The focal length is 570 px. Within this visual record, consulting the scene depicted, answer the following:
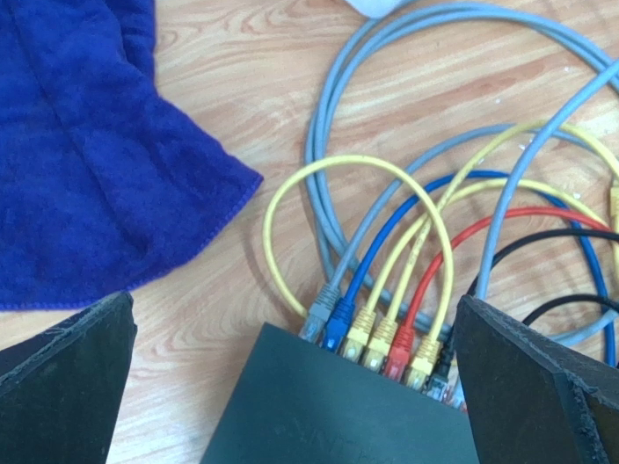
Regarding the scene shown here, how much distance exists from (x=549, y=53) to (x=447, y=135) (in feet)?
0.391

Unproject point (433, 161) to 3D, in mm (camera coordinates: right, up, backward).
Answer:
(92, 52, -427)

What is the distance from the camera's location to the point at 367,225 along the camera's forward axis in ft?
1.235

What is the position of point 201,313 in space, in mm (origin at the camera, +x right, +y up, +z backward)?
(-72, -54, -378)

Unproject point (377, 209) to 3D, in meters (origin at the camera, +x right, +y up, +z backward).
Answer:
(0.045, 0.015, -0.380)

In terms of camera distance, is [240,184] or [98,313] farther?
[240,184]

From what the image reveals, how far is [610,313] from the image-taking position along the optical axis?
0.405 meters

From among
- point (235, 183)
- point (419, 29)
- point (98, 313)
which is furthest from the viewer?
point (419, 29)

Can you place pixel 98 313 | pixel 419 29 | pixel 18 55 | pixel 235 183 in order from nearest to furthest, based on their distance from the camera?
pixel 98 313 → pixel 235 183 → pixel 18 55 → pixel 419 29

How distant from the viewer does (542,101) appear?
0.453 meters

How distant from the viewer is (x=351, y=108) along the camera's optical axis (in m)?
0.430

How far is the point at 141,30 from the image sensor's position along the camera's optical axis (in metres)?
0.409

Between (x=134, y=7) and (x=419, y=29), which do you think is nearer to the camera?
(x=134, y=7)

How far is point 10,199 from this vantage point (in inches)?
14.48

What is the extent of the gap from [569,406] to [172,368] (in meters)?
0.314

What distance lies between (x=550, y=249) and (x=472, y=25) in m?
0.189

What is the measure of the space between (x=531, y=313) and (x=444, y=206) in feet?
0.314

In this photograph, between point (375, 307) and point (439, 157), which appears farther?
point (439, 157)

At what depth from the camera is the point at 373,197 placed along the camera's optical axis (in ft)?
1.358

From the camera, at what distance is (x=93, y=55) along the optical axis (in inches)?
14.84

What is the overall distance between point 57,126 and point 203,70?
111 mm

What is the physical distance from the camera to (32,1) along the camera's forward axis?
1.300 ft

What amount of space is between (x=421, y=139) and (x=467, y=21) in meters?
0.113
